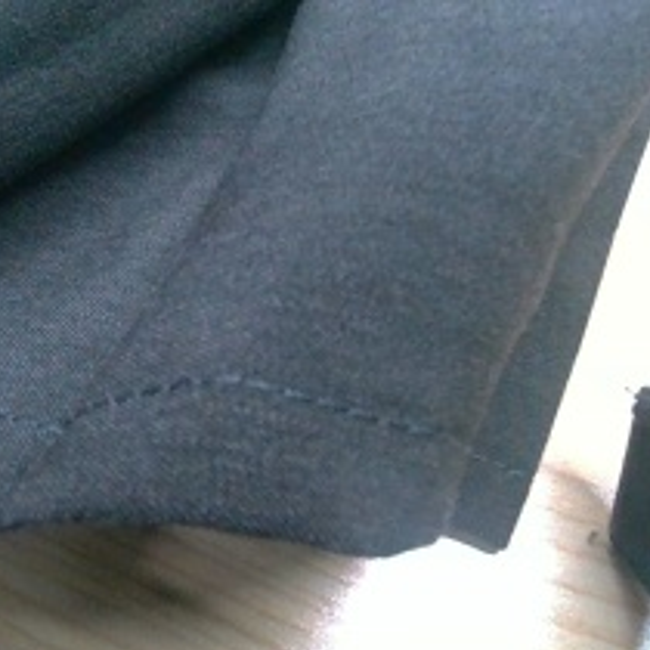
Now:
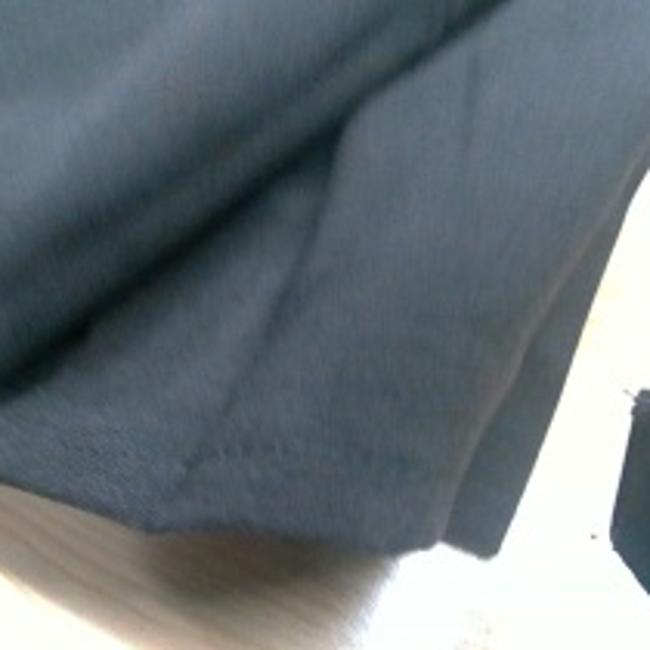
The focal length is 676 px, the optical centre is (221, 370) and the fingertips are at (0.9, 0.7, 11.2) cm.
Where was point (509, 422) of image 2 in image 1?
[518, 376]
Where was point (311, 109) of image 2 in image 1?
out of view
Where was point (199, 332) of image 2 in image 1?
[101, 246]
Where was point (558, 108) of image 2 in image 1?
out of view
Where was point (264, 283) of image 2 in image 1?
[193, 183]
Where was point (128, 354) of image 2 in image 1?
[3, 277]
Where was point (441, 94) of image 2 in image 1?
out of view
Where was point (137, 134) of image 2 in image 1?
out of view
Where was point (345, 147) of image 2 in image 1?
[305, 15]
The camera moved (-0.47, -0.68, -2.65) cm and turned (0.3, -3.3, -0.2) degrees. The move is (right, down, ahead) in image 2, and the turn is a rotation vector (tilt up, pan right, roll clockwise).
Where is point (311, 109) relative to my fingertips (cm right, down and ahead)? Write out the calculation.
In image 1: out of view, so can't triangulate
Depth ≈ 12.8 cm
Right of the camera = (x - centre x) · depth / focal length = (311 - 221) · 12.8 / 676 = 1.7 cm
Down from the camera = (y - centre y) · depth / focal length = (109 - 370) · 12.8 / 676 = -4.9 cm
Offset = (right, down, depth) - fingertips = (1.7, -4.9, 12.8) - (0.9, 0.7, 11.2) = (0.8, -5.6, 1.6) cm
Between the fingers? no
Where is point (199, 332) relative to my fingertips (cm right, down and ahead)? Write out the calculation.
In image 1: (101, 246)
Lens distortion: small
Without the rotation = (101, 246) rotated by (-0.3, 3.3, 0.2) degrees = (141, 250)
Shift in y = 250 - 332 = -82 px
Pixels from centre = 250 - 370 = -120 px
Depth = (focal length · move down - pixels from centre · move ahead) / shift = (676 · (-0.68) - (-120) · (-2.65)) / (-82) = (-459.68 - 318) / (-82) = -777.68 / (-82) = 9.5 cm
Right of the camera = (x - centre x) · depth / focal length = (199 - 221) · 9.5 / 676 = -0.3 cm
Down from the camera = (y - centre y) · depth / focal length = (332 - 370) · 9.5 / 676 = -0.5 cm
Offset = (right, down, depth) - fingertips = (-0.3, -0.5, 9.5) - (0.9, 0.7, 11.2) = (-1.2, -1.2, -1.7) cm
Between the fingers? maybe
